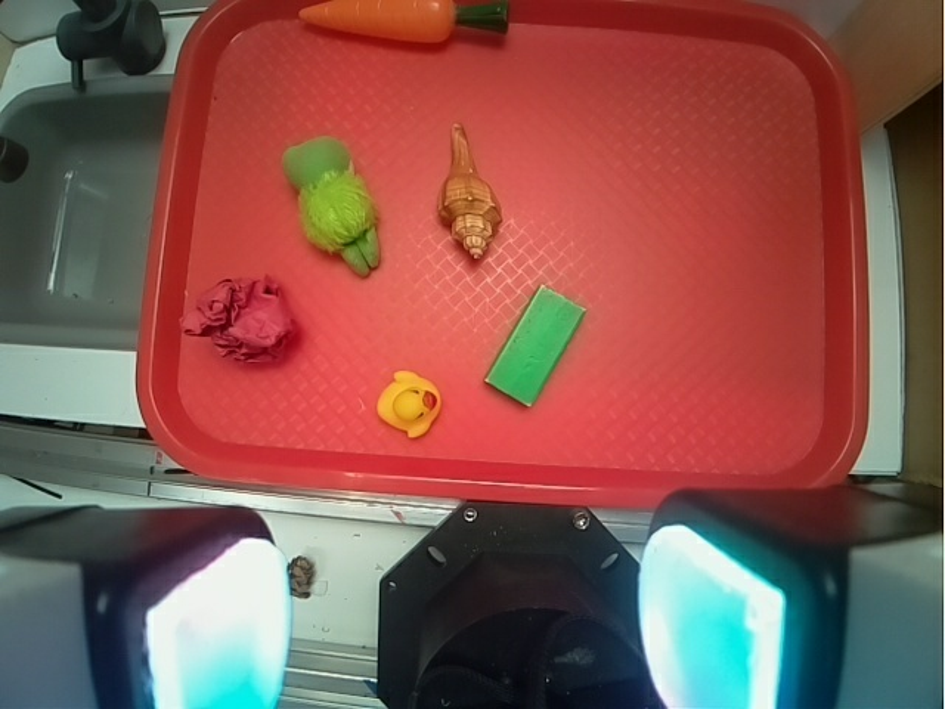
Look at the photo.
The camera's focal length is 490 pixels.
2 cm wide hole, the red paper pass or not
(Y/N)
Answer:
N.
